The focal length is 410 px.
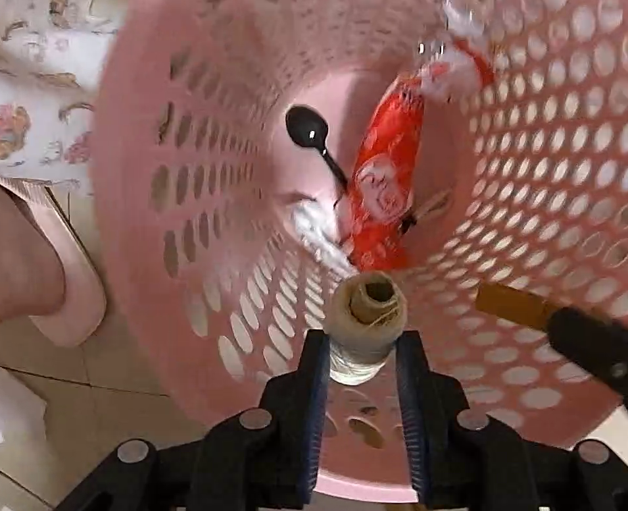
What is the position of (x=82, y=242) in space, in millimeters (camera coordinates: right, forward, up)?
(-201, 308, 9)

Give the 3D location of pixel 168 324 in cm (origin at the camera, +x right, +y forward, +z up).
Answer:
(-4.4, 11.4, -2.1)

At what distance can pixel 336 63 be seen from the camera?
272 mm

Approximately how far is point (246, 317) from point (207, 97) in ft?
0.303

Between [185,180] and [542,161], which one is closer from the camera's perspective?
[185,180]

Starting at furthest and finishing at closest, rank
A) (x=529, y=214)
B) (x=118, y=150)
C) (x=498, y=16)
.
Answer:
(x=529, y=214), (x=498, y=16), (x=118, y=150)

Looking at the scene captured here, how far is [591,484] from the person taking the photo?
48mm

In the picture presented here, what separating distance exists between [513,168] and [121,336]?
13.80 inches

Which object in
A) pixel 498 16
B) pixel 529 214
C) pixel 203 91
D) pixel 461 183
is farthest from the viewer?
pixel 461 183

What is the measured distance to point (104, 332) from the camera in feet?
1.084

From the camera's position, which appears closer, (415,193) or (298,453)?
(298,453)

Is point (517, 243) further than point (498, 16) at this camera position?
Yes

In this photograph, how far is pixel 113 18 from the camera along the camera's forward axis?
21.9cm

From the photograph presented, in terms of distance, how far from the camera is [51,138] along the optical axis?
0.168m

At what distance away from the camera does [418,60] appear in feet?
0.743

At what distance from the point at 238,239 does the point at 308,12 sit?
0.404ft

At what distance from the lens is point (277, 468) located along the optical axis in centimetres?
6.7

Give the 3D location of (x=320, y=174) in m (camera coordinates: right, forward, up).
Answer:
(0.005, 0.310, 0.063)

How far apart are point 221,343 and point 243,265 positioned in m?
0.067

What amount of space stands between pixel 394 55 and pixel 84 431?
1.499 feet

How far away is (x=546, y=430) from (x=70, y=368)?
393mm

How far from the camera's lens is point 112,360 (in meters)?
0.337

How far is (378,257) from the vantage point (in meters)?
0.298
